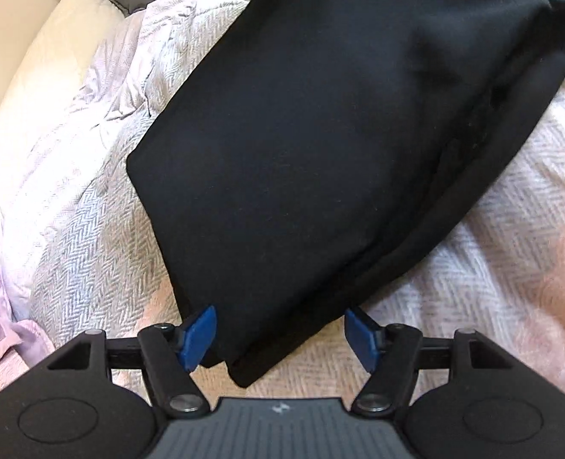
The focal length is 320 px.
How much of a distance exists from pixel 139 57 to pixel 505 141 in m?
0.540

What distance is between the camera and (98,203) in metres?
0.369

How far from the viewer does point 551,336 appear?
0.091 metres

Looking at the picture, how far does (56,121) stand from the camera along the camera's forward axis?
54.5 cm

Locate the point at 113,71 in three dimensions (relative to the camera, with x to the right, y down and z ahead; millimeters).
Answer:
(-338, -319, 521)

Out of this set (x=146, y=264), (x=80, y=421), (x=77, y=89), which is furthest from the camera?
(x=77, y=89)

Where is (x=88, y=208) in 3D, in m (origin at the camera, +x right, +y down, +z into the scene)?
(-0.267, -0.031, 0.382)

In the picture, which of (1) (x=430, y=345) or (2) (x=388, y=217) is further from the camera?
(2) (x=388, y=217)

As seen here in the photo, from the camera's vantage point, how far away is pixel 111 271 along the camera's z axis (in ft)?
1.004

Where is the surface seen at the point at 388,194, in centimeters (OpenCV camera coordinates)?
(4.9, -1.6, 14.2)

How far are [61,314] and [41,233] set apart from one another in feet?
0.540

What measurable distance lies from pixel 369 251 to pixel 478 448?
0.108 m

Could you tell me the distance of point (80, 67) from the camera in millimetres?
562

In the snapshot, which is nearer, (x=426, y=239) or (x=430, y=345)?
(x=430, y=345)

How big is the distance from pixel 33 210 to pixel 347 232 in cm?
57.7

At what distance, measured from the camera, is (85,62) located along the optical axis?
1.848 ft

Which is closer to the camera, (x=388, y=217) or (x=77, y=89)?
(x=388, y=217)

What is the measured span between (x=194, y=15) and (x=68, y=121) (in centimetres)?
37.8

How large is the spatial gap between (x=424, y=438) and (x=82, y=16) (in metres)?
0.920

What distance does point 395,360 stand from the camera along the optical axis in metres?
0.078

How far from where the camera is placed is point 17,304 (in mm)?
405

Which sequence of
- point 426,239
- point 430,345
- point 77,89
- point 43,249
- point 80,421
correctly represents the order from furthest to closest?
point 77,89, point 43,249, point 426,239, point 430,345, point 80,421

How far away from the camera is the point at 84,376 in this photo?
60 mm
